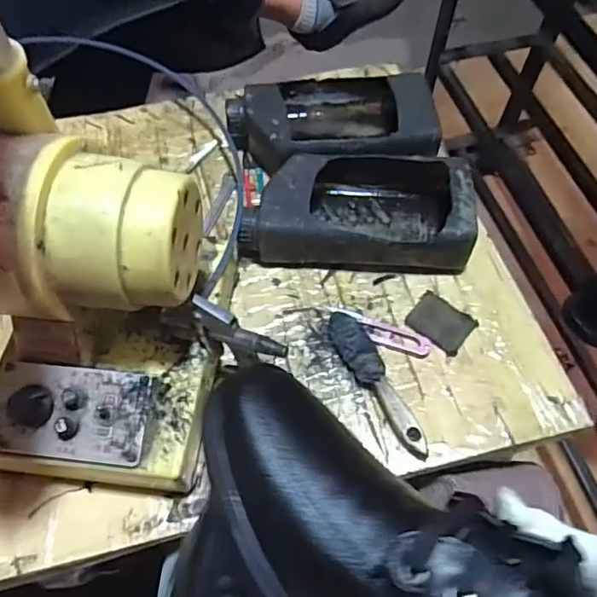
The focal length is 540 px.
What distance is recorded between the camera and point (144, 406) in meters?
0.390

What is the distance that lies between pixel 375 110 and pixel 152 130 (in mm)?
269

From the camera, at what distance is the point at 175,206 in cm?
32.9

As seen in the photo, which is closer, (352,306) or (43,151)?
(43,151)

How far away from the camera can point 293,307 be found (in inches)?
20.49

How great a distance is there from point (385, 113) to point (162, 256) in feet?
1.371

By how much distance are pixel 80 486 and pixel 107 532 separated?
4.4 centimetres

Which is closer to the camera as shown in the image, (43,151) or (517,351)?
(43,151)

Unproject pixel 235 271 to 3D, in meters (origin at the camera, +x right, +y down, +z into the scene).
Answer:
(-0.062, -0.027, 0.533)

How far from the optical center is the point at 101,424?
1.273 ft

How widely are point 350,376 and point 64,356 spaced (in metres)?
0.238

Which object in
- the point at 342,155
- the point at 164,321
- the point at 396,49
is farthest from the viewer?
the point at 396,49

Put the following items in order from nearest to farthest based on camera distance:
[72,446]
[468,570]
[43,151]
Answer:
1. [468,570]
2. [43,151]
3. [72,446]

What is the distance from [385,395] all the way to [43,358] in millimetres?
275

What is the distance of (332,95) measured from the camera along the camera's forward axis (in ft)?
2.083

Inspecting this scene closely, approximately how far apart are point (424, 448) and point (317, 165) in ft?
0.931

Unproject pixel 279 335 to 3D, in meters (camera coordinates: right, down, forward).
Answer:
(-0.018, 0.035, 0.504)

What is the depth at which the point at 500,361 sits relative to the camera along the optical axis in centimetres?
48.1

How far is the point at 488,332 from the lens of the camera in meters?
0.502

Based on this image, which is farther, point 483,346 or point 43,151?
point 483,346

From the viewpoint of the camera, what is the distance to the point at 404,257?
20.21 inches

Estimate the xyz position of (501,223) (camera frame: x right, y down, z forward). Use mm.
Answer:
(389, -145, 1029)

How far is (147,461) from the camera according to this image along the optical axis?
0.389m
